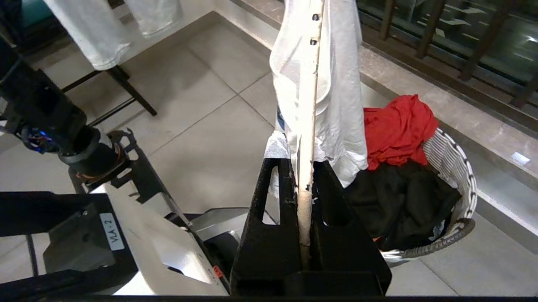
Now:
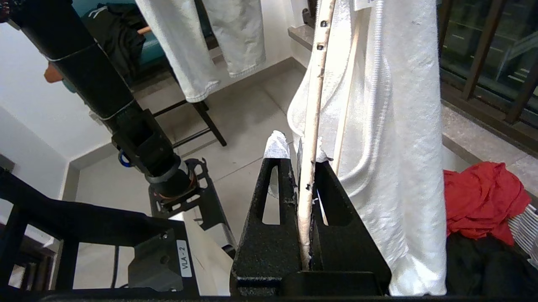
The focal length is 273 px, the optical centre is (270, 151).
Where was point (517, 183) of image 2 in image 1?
[428, 111]
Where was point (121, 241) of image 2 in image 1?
[30, 228]
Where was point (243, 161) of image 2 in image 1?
[178, 128]
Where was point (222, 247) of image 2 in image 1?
[165, 216]
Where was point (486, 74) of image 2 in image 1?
[397, 13]
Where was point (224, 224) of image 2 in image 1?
[163, 193]
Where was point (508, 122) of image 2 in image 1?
[418, 57]
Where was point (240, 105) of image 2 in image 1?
[165, 69]
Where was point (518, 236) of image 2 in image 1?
[430, 157]
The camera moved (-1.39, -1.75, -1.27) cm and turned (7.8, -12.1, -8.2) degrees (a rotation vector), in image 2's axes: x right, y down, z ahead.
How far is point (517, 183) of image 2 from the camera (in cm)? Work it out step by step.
Same point in image 1: (428, 111)
Lens distortion: small
Corrected for the turn = (428, 111) rotated by (-7.8, 12.1, 8.2) degrees = (518, 176)
Parallax in y = 176 − 183 = -7 px, too small to triangulate
Depth ≈ 55.4 cm
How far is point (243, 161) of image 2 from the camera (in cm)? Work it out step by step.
Same point in image 1: (178, 128)
Lens distortion: small
Corrected for the turn = (178, 128) rotated by (-7.8, 12.1, 8.2) degrees = (240, 157)
Parallax in y = 157 − 161 = -4 px, too small to triangulate
Depth ≈ 132.5 cm
